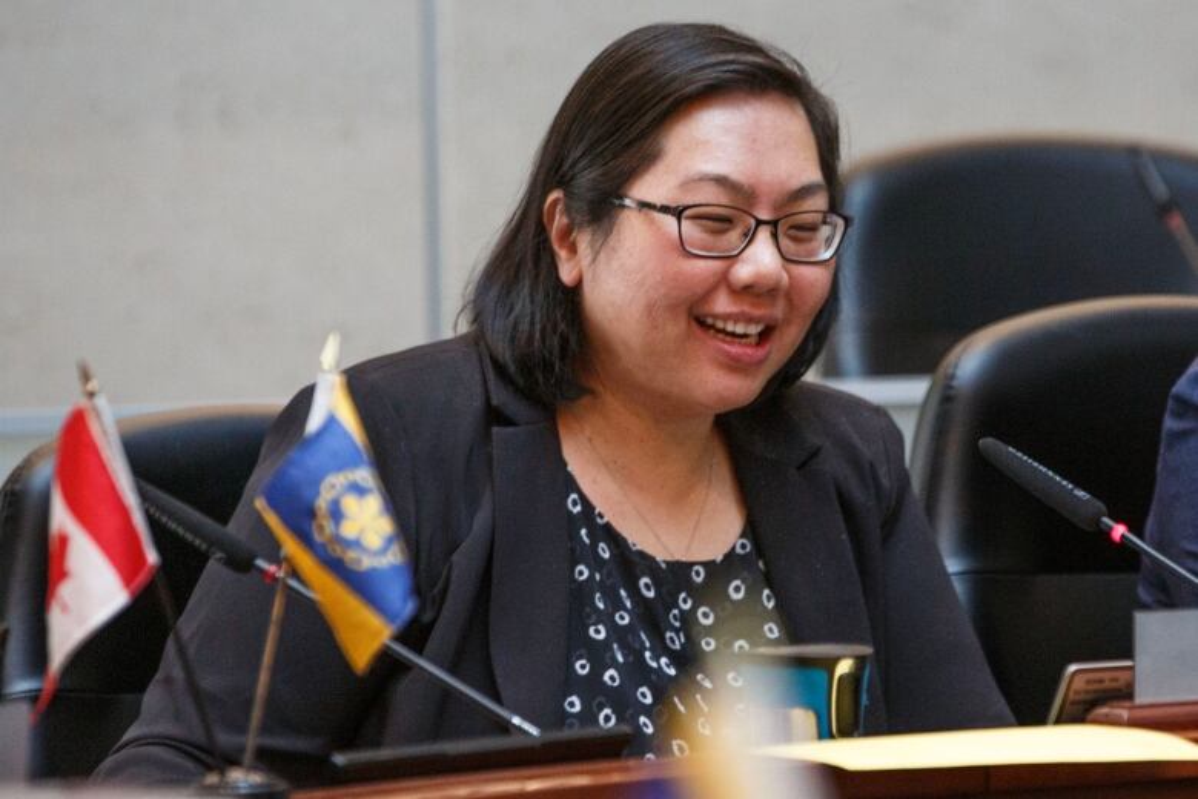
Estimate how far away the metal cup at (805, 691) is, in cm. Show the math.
Edge pixels: (749, 656), (873, 656)
True size across the line of sight ≈ 8.3 cm
Size in the image = 873 - 749 = 124 px
Focal length ≈ 7250 px
Distance = focal length × true size / size in the image = 7250 × 8.3 / 124 = 485.3 cm
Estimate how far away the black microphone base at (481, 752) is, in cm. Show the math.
Edge pixels: (330, 769), (632, 740)
True size across the line of sight ≈ 19.1 cm
Size in the image = √((632 - 330)² + (769 - 740)²) = 303 px
Distance = focal length × true size / size in the image = 7250 × 19.1 / 303 = 457.0 cm
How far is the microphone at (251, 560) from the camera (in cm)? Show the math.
Edge pixels: (138, 492), (529, 735)
True size across the line of sight ≈ 30.3 cm
Size in the image = √((529 - 138)² + (735 - 492)²) = 460 px
Distance = focal length × true size / size in the image = 7250 × 30.3 / 460 = 477.6 cm
